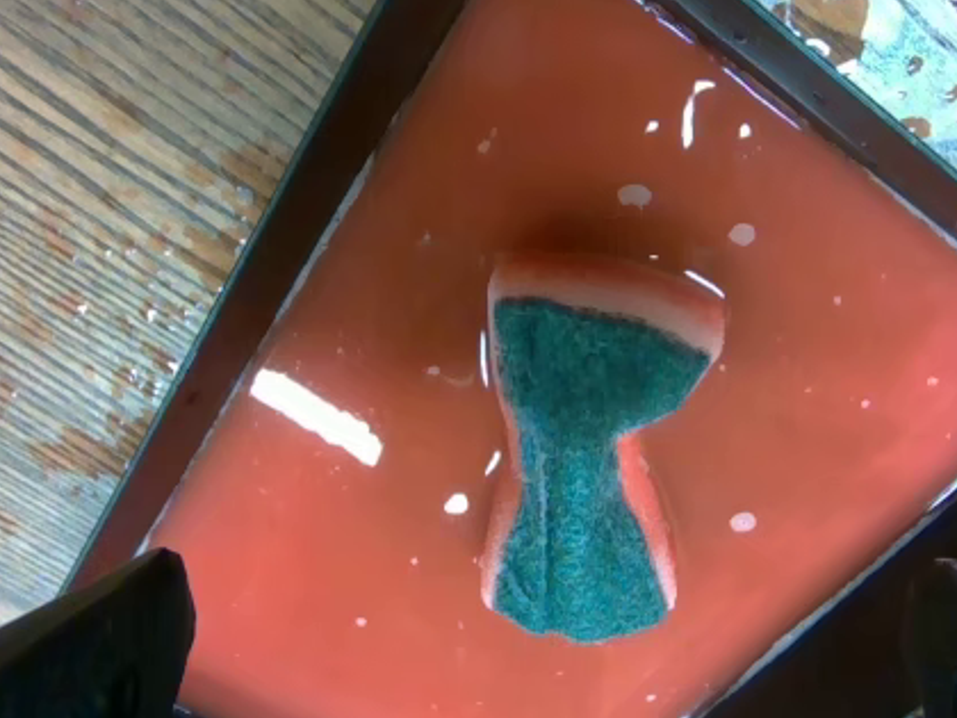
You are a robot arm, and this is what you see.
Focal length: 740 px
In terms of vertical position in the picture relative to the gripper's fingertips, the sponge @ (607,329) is further up.
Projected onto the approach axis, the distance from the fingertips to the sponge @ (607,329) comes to 6.7 centimeters.
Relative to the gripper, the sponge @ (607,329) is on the right.
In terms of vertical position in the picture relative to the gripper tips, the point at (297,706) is further down.
